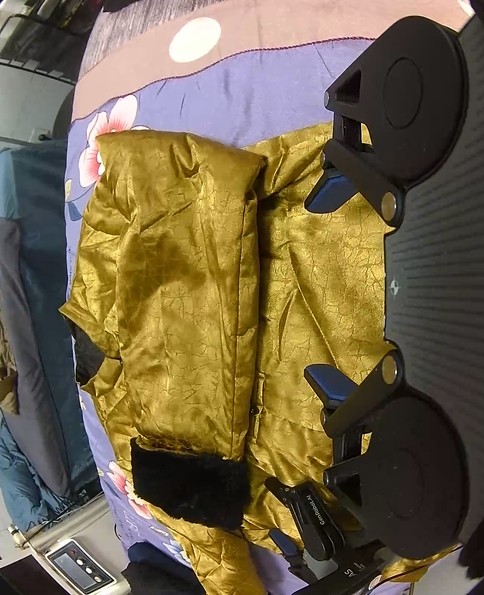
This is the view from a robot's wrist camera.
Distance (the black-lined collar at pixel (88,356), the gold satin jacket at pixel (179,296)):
21.5 cm
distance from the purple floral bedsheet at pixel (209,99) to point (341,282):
21.4 cm
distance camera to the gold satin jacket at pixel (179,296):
24.6 cm
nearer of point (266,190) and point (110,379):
point (266,190)
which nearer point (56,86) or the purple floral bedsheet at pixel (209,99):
the purple floral bedsheet at pixel (209,99)
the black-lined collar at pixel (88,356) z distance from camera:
34.9 cm
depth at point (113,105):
28.5 cm
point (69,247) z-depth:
39.6 cm
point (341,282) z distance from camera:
19.4 cm
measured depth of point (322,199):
11.3 cm
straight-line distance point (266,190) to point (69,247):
36.1 cm
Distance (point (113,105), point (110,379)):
37.2 cm
